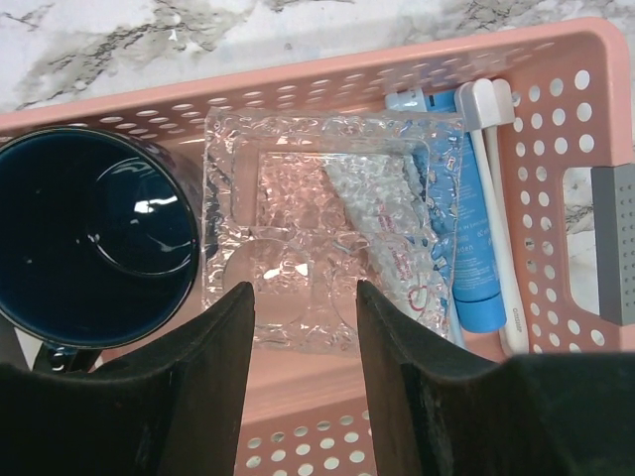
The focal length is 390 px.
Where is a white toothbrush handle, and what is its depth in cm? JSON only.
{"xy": [517, 336], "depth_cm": 25.7}
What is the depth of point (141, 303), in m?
0.20
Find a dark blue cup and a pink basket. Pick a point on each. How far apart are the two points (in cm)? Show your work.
Dark blue cup: pixel (100, 207), depth ≈ 22.1 cm
Pink basket: pixel (305, 425), depth ≈ 25.1 cm
Difference in the image plane ≈ 18.1 cm
Depth difference = 25.1 - 22.1 = 3.0 cm
Total distance = √(difference in the image plane² + depth difference²) = √(18.1² + 3.0²) = 18.3 cm
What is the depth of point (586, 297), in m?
0.28
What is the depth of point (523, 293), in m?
0.26
